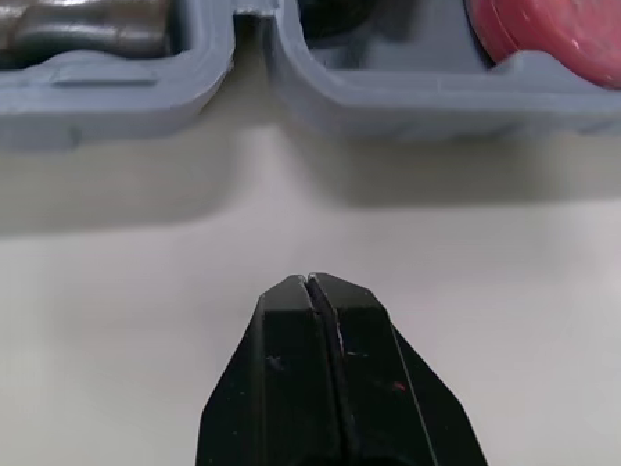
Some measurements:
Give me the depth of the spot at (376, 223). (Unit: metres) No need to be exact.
About 0.11 metres

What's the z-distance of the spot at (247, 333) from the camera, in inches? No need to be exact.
About 3 inches

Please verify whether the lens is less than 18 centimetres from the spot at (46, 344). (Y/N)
Y

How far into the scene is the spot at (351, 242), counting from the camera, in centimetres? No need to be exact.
About 11 centimetres

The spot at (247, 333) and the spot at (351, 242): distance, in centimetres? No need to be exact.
About 4 centimetres

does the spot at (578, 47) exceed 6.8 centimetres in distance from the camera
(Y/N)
Y

